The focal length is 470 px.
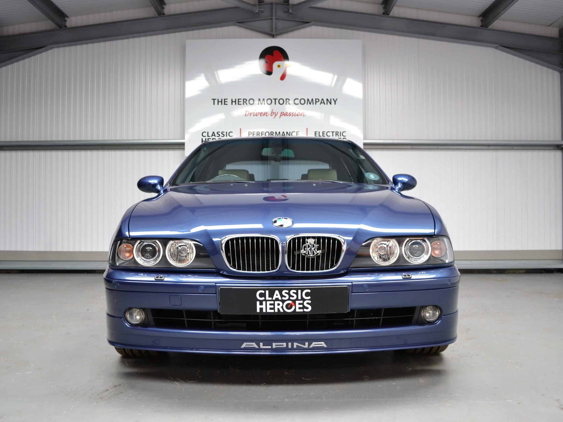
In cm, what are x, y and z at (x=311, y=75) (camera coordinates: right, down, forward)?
(46, -204, 702)

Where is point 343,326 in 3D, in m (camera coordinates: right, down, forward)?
(0.27, 0.50, 2.03)

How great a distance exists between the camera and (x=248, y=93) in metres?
7.00

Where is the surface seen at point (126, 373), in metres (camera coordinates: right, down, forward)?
(-0.80, 0.84, 2.41)

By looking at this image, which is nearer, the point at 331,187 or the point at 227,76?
the point at 331,187

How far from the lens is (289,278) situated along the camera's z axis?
2.00 metres

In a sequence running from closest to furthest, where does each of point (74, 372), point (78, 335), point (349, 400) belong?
point (349, 400)
point (74, 372)
point (78, 335)

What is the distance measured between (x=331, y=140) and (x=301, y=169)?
0.48 m

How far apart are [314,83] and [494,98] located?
2839mm

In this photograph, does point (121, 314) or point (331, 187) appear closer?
point (121, 314)

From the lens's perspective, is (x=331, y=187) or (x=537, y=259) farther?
(x=537, y=259)

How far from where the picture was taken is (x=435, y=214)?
2.25 m

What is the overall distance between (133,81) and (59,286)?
3.37 m

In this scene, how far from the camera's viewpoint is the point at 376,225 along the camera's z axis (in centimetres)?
210

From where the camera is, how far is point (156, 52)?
7.28 m

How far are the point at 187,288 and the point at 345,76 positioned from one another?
5705 millimetres

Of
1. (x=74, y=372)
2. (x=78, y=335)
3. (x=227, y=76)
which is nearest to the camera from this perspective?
(x=74, y=372)

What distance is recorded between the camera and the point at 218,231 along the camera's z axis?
2055 millimetres

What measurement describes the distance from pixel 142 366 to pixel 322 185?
1.43 metres

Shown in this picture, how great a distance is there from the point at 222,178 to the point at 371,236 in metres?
1.32

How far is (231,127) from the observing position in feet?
22.8

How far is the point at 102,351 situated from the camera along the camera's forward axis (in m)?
2.83

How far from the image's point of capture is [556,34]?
735 cm
